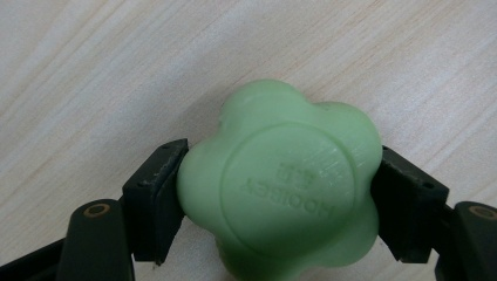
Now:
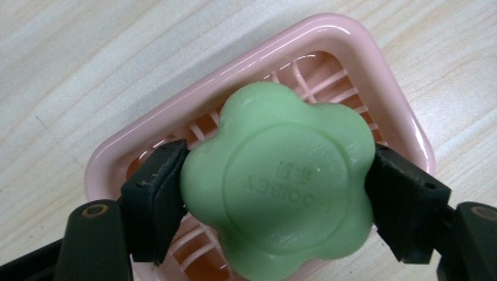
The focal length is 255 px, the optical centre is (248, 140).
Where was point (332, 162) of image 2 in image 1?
moved
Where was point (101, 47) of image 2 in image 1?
out of view
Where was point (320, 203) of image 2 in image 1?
moved
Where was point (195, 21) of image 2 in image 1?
out of view
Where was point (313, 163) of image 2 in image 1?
moved
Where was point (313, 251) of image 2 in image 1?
moved
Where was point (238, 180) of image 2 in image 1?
moved
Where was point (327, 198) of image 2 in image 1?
moved
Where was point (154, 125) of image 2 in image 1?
moved
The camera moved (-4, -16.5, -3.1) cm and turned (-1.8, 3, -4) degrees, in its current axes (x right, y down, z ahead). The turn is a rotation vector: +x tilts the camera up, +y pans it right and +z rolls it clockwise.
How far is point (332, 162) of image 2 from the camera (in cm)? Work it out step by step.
Same point in image 1: it moved, so can't triangulate
Estimated depth ≈ 7.0 cm
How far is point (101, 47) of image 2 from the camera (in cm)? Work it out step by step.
Same point in image 1: out of view, so can't triangulate
Estimated depth ≈ 11.9 cm
